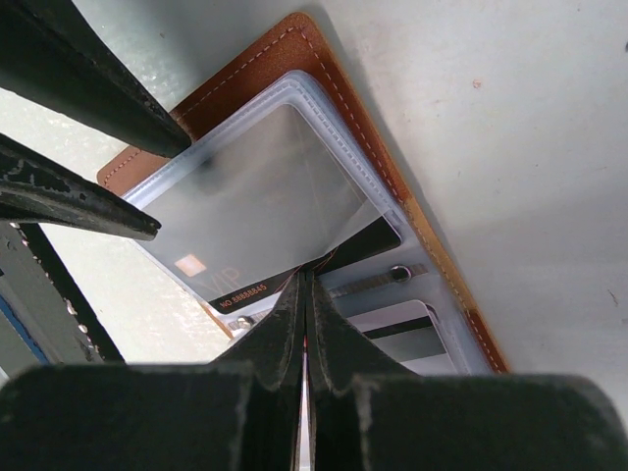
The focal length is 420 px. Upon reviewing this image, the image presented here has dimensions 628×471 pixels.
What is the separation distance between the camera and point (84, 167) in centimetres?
16.9

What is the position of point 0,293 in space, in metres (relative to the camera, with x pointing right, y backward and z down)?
(-0.186, -0.246, 0.035)

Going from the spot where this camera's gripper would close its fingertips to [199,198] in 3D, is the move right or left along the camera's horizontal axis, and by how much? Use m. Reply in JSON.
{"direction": "left", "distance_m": 0.034}

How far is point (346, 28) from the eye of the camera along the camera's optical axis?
107 millimetres

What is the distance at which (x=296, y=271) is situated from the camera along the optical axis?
145 millimetres

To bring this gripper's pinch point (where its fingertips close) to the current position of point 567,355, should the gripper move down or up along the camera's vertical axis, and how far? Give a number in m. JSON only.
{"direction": "down", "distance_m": 0.020}

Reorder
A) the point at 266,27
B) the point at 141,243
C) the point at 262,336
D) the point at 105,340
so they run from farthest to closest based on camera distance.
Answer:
the point at 105,340, the point at 141,243, the point at 266,27, the point at 262,336

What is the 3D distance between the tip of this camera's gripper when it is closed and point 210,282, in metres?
0.038

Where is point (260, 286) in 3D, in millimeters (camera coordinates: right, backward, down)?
(-20, -154, 18)

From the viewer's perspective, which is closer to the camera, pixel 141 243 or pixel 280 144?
pixel 280 144

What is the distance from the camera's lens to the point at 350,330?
9.5 centimetres

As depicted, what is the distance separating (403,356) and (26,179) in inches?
4.38

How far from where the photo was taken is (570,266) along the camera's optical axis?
0.117m

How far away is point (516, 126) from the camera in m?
0.104

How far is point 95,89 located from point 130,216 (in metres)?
0.032

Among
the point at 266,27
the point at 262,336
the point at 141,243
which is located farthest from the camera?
the point at 141,243

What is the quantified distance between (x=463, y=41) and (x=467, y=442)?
0.312ft

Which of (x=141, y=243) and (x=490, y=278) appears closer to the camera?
(x=490, y=278)

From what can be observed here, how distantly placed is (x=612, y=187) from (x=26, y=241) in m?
0.245

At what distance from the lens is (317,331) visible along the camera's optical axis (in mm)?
93

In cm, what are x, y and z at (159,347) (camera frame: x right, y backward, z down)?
(-8.0, -21.6, 5.8)

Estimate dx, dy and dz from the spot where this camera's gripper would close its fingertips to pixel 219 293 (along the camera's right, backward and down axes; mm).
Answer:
(-34, -14, 6)

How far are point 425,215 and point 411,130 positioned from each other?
0.084 feet

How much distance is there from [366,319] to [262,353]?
62 mm

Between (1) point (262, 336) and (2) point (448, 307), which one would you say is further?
(2) point (448, 307)

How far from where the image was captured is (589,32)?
0.090 metres

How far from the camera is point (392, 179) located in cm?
11.9
